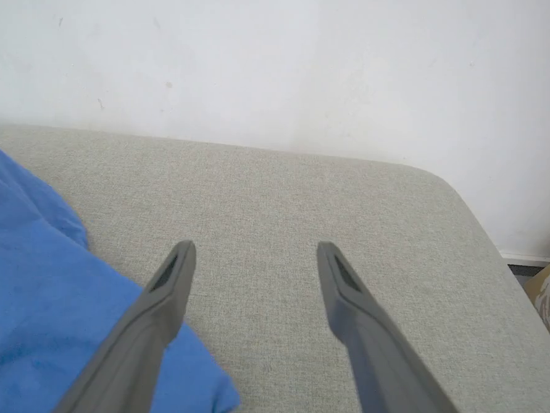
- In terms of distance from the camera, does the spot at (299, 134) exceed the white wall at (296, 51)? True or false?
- true
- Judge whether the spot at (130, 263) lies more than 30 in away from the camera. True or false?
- false
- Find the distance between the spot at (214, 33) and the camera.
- Its depth is about 0.457 m.
